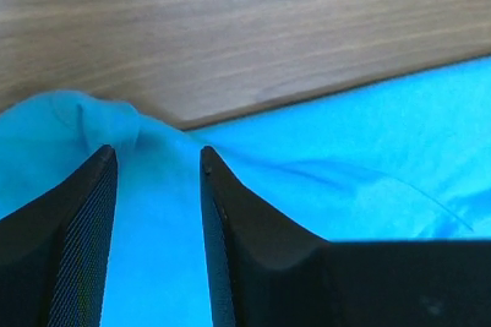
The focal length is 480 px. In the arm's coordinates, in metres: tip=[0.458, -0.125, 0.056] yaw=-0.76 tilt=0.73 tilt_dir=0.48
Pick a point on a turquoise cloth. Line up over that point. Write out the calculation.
Turquoise cloth: at (448, 152)
Spot straight below the gripper: (136, 133)
Error right in the picture ~ 0.151 m
Error up in the picture ~ -0.022 m
Picture right, in the arm's axes = (cos(yaw), sin(yaw)) = (cos(-0.76), sin(-0.76)) = (0.725, -0.689)
Picture up, in the arm's axes = (-sin(yaw), cos(yaw)) = (0.689, 0.725)
Move = error right * picture right + error up * picture up = 0.151 * (0.725, -0.689) + (-0.022) * (0.689, 0.725) = (0.094, -0.120) m
Goal = tip + move = (0.458, -0.125) + (0.094, -0.120) = (0.552, -0.245) m
Distance to move = sqrt(0.094**2 + (-0.120)**2) = 0.152 m
Lined up before the move (within 0.02 m)? 0.152 >= 0.02, so no
